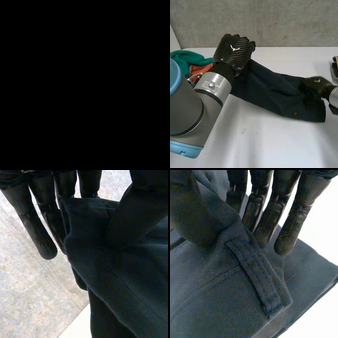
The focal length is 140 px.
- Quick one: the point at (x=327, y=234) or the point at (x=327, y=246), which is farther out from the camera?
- The farther one is the point at (x=327, y=234).
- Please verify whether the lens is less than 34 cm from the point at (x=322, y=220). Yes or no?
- No.
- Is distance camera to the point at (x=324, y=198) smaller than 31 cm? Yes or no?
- No.
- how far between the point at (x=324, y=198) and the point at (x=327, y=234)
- 20.6 cm or so.
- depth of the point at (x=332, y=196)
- The point at (x=332, y=196) sits about 55.1 cm away.
